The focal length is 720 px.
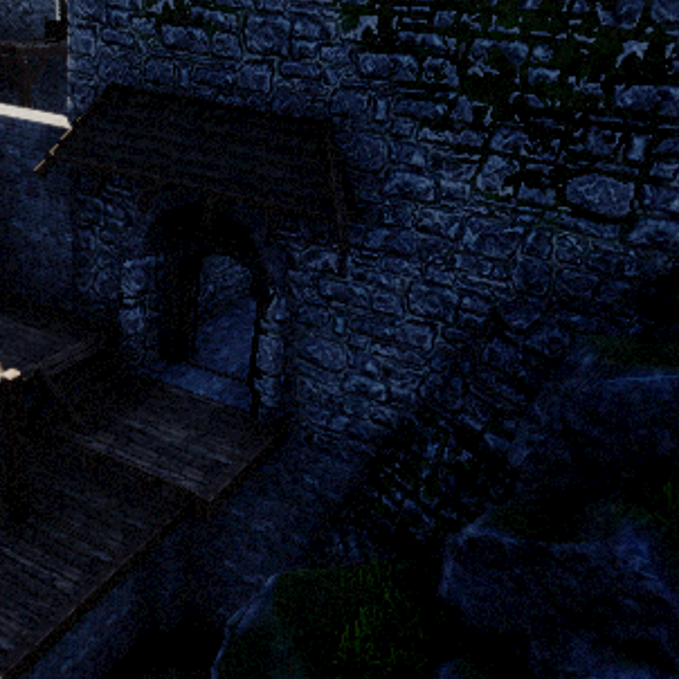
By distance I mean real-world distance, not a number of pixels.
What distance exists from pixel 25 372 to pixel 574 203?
9.27m

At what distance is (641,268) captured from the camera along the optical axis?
36.5 feet

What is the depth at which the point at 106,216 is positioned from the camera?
46.1 feet

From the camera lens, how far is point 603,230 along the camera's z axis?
11.1 metres

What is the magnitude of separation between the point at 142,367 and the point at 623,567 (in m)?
10.1

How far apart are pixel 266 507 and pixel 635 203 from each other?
8479 mm

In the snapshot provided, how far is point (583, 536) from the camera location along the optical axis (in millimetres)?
8916

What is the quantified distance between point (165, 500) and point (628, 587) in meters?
9.30

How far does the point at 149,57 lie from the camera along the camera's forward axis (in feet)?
41.6

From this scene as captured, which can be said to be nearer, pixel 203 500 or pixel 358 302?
pixel 203 500

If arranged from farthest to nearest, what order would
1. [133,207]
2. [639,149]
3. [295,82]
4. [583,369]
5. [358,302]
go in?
[133,207]
[358,302]
[295,82]
[639,149]
[583,369]

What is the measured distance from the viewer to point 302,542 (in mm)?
14730

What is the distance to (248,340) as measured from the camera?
56.9 ft

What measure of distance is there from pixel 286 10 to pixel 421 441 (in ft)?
23.7

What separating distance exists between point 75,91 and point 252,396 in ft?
22.0

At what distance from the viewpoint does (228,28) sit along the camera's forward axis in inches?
475

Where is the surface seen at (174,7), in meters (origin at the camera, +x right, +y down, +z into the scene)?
(-2.84, -5.41, 12.26)

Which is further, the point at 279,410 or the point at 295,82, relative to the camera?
the point at 279,410

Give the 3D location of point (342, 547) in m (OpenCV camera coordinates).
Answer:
(-0.01, 3.95, 13.38)

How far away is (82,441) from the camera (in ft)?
39.8

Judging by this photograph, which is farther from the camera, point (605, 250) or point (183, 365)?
point (183, 365)

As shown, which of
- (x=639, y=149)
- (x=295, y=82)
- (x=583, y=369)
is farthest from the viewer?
(x=295, y=82)

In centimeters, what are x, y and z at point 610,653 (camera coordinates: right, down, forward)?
(301, 364, 864)
